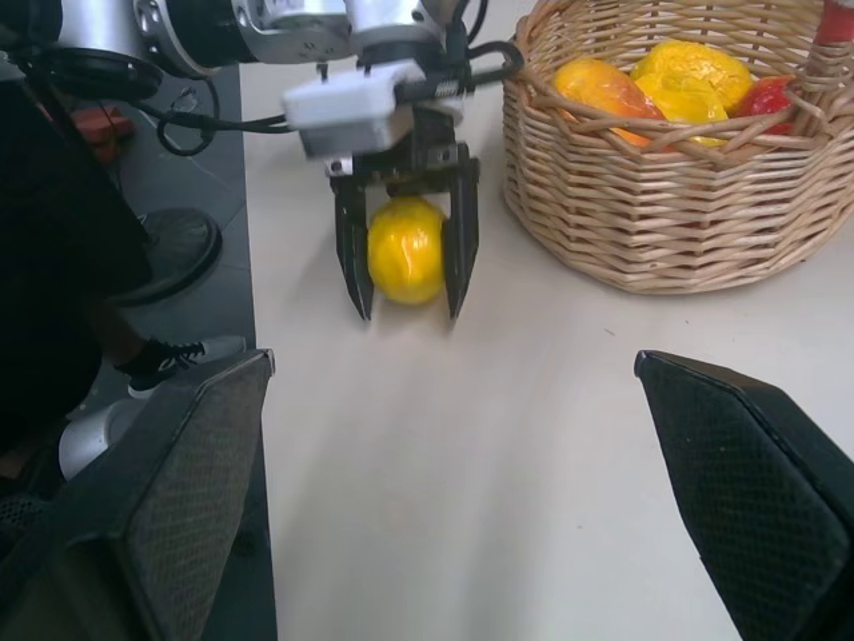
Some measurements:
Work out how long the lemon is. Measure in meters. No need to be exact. 0.06 m
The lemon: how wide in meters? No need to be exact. 0.04 m
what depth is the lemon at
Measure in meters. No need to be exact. 0.27 m
